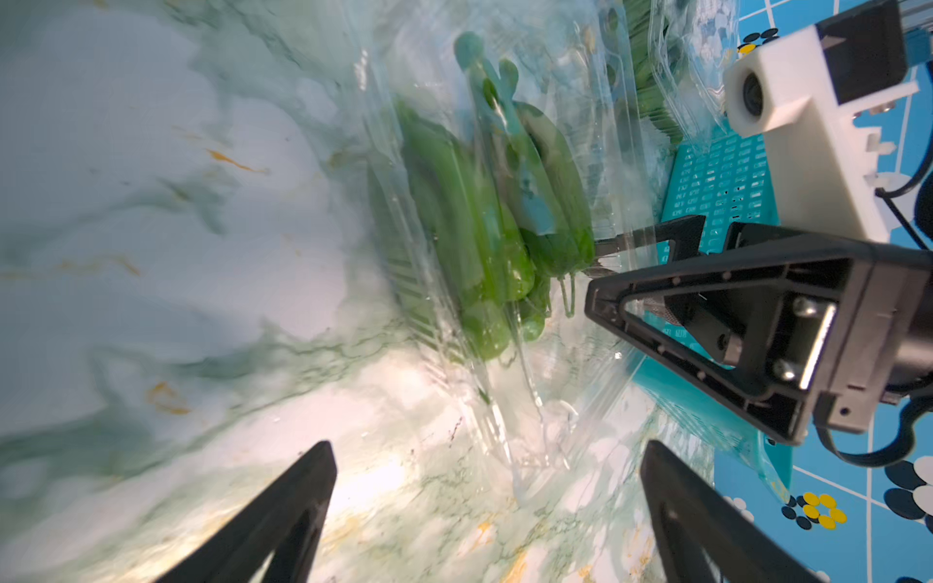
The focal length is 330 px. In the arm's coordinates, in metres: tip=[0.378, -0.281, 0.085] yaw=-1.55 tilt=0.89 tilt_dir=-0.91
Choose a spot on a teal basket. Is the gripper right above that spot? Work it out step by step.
Teal basket: at (720, 187)
Where the gripper would land: (374, 399)
Offset right in the picture ≈ 0.316 m
Offset up in the picture ≈ 0.129 m
Picture right, in the arm's axes = (cos(yaw), sin(yaw)) = (cos(-1.55), sin(-1.55)) = (0.021, -1.000)
Picture up, in the arm's axes = (-sin(yaw), cos(yaw)) = (1.000, 0.021)
Move = offset right * picture right + offset up * picture up = 0.316 * (0.021, -1.000) + 0.129 * (1.000, 0.021) = (0.136, -0.313) m
Target = tip + move = (0.378, -0.281) + (0.136, -0.313) = (0.514, -0.594) m
Length of the move = sqrt(0.136^2 + (-0.313)^2) = 0.341 m
Lined up (within 0.02 m)? 0.341 >= 0.02, so no
